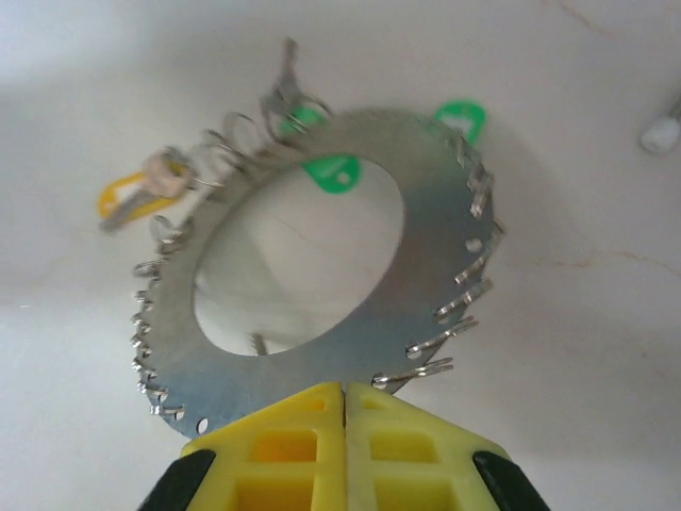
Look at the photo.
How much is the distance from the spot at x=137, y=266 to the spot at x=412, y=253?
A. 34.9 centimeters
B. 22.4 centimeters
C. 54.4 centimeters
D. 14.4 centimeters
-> D. 14.4 centimeters
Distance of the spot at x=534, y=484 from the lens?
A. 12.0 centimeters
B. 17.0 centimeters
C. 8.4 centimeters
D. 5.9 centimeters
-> B. 17.0 centimeters
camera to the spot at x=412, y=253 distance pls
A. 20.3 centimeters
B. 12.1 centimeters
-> B. 12.1 centimeters
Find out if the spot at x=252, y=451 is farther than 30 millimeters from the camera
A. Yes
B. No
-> A. Yes
